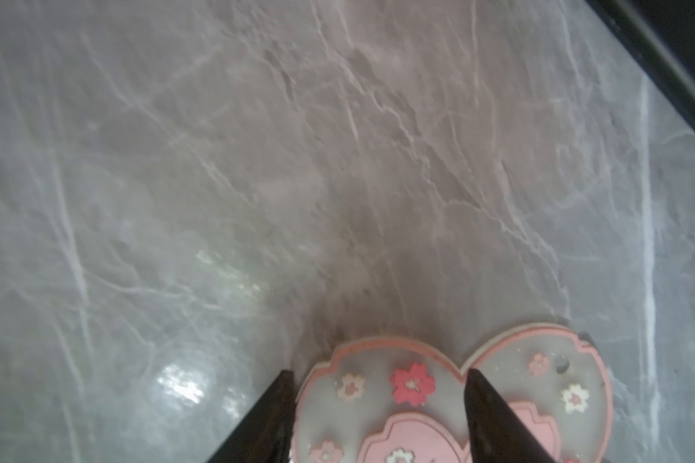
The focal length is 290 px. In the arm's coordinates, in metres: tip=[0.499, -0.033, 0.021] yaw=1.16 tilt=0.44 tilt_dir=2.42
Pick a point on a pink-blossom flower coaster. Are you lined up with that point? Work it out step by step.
Pink-blossom flower coaster: at (381, 408)
Going straight down, the gripper lands at: (376, 378)
Error right in the picture ≈ 0.002 m
Error up in the picture ≈ -0.010 m
Picture right, in the arm's axes = (cos(yaw), sin(yaw)) = (cos(1.16), sin(1.16)) = (0.399, 0.917)
Picture up, in the arm's axes = (-sin(yaw), cos(yaw)) = (-0.917, 0.399)
Move = error right × picture right + error up × picture up = 0.002 × (0.399, 0.917) + (-0.010) × (-0.917, 0.399) = (0.010, -0.002) m
New position = tip + move = (0.499, -0.033) + (0.010, -0.002) = (0.509, -0.035) m
Length of the move = √(0.010² + (-0.002)²) = 0.010 m
Lined up (within 0.02 m)? 0.010 < 0.02, so yes
